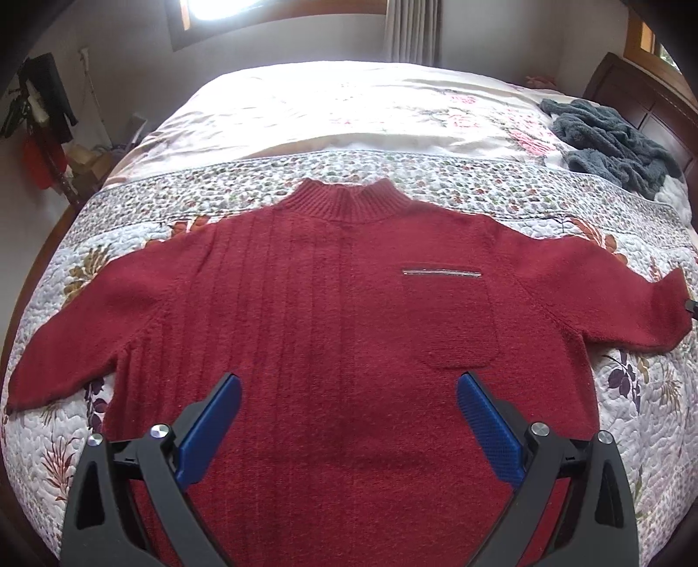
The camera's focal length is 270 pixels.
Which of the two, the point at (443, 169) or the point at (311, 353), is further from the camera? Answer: The point at (443, 169).
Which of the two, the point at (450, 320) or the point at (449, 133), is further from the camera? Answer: The point at (449, 133).
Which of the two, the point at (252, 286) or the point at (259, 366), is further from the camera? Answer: The point at (252, 286).
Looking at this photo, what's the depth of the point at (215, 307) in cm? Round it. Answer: 24 centimeters.
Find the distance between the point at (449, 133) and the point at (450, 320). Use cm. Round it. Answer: 46 centimeters.
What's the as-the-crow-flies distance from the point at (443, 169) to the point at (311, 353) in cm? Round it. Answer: 37 centimeters.
